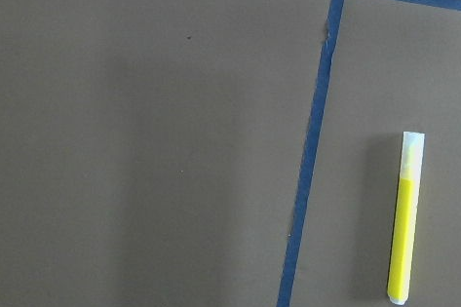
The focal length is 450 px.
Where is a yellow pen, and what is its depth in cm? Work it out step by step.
Pixel: (412, 139)
Endpoints: (396, 303), (414, 132)
Size in pixels = √((414 − 396)² + (303 − 132)²) = 172 px
Actual size ≈ 13.3 cm
Distance from the camera = focal length × actual size / size in pixels = 450 × 13.3 / 172 = 34.8 cm
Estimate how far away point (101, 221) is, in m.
0.363
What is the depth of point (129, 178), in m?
0.362
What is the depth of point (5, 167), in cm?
36.5
